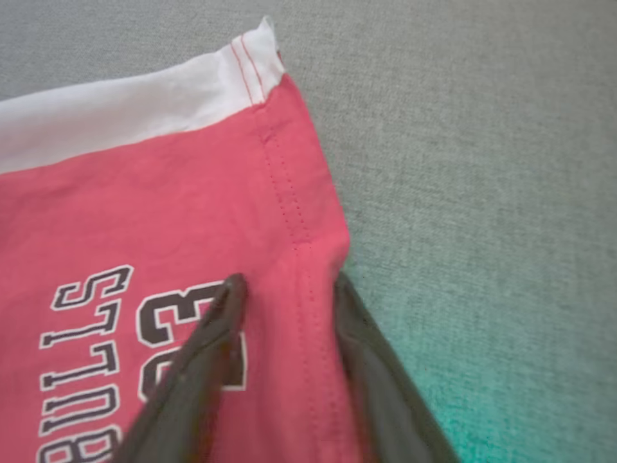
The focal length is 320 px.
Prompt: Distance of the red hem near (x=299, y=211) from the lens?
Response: About 10.8 centimeters.

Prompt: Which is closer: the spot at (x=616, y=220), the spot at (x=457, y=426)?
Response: Looks like the spot at (x=457, y=426).

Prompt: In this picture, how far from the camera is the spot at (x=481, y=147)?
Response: About 12.4 centimeters.

